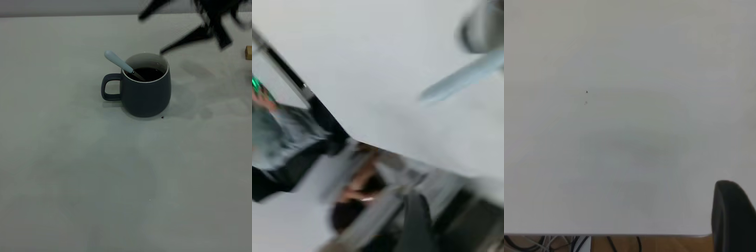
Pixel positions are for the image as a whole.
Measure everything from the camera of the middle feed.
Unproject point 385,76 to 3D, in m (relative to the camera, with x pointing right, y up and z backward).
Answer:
(0.011, 0.072, -0.468)

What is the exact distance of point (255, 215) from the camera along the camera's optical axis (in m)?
2.000

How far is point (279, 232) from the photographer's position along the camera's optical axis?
1.982m

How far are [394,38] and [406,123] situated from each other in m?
0.185

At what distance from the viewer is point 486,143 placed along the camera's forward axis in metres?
0.431

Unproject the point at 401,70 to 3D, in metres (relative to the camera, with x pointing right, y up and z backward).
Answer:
(0.031, 0.074, -0.429)

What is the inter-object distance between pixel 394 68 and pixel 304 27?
7.13 inches

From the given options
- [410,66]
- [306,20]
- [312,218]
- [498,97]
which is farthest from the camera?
[312,218]

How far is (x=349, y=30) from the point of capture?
16.99 inches

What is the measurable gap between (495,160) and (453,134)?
0.067m

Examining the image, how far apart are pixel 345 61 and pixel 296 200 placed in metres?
1.712

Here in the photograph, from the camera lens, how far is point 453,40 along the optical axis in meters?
0.324

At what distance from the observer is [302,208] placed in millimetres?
2042

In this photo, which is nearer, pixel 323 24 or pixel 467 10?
pixel 467 10

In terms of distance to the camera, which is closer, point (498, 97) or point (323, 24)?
point (498, 97)

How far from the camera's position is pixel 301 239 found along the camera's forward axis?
1.984 m

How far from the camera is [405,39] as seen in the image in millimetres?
373
